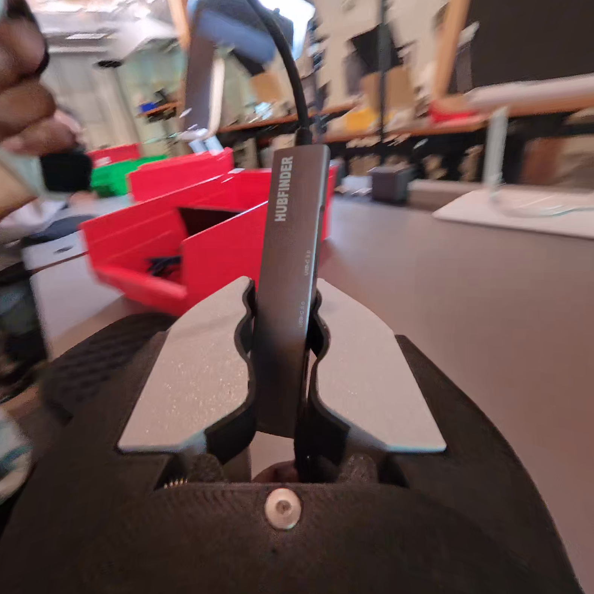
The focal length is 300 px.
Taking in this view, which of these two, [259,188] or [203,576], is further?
[259,188]

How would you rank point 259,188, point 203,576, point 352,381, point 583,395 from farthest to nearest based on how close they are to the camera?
1. point 259,188
2. point 583,395
3. point 352,381
4. point 203,576

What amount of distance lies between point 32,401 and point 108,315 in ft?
0.440

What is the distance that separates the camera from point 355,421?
0.225 feet

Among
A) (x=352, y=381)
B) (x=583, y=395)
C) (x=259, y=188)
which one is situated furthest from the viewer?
(x=259, y=188)

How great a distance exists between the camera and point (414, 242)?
44.1 centimetres

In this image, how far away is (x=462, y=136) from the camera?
171.9 cm

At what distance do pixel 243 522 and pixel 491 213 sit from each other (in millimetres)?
556

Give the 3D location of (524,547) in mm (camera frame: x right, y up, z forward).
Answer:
(37, -41, 50)

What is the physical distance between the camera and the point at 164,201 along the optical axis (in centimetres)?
44.8

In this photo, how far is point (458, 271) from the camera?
1.171ft

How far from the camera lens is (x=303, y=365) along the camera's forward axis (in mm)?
106

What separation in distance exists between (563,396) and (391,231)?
0.327 meters

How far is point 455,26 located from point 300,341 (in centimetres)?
57.3

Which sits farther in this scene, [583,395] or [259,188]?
[259,188]

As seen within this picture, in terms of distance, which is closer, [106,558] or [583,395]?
[106,558]

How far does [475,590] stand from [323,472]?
134 mm

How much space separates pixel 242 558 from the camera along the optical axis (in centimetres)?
4.4

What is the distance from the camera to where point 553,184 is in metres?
2.240

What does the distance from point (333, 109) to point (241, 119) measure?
264.1 centimetres

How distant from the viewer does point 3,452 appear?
0.220 m

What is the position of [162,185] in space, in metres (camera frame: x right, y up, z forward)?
(-0.374, 0.310, 0.823)

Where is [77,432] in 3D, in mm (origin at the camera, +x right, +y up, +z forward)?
(-47, -29, 63)
